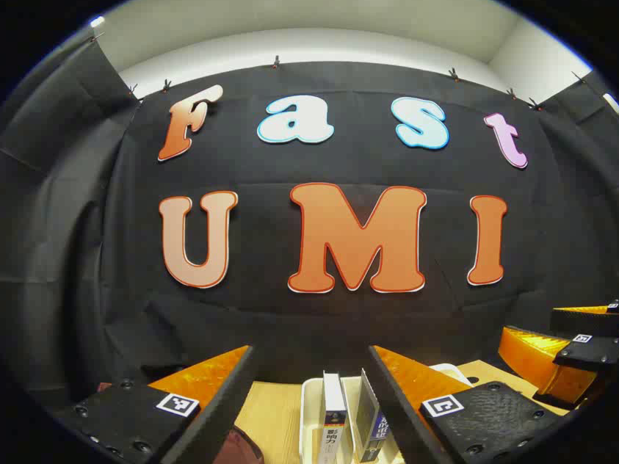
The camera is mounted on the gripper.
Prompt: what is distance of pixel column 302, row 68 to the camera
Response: Around 69 cm.

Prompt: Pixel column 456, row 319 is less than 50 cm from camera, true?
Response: nope

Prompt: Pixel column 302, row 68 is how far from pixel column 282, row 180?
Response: Best guess: 54 cm.

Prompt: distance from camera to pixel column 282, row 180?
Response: The camera is 66 cm from pixel column 282, row 180.

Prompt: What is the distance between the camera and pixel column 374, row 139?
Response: Depth: 67 cm.

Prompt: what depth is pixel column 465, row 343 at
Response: Pixel column 465, row 343 sits about 60 cm away.

